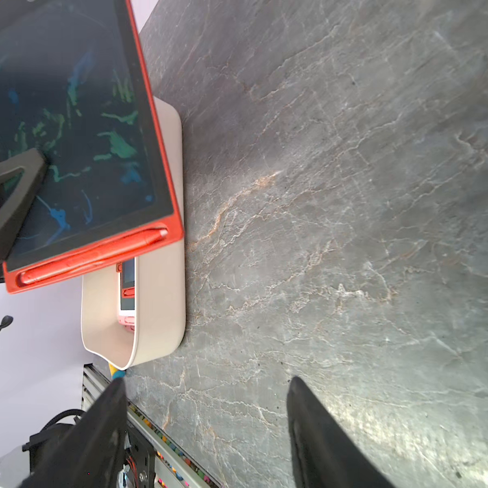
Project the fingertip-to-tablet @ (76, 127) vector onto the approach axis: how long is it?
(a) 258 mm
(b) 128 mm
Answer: (b)
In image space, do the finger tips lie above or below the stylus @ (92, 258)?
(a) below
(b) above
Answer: (a)
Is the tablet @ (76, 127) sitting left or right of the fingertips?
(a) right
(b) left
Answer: (b)
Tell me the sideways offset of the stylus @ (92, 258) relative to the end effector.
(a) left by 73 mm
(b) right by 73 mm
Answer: (a)
